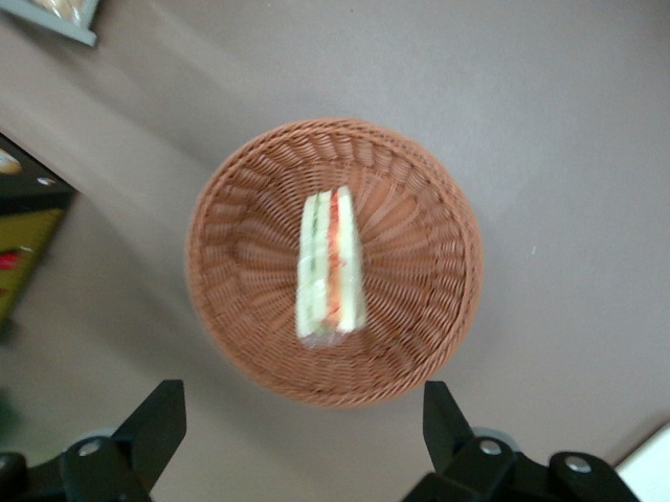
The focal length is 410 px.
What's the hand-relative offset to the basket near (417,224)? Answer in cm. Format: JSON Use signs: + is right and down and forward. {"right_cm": 9.5, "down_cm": -4.2, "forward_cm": 26.3}
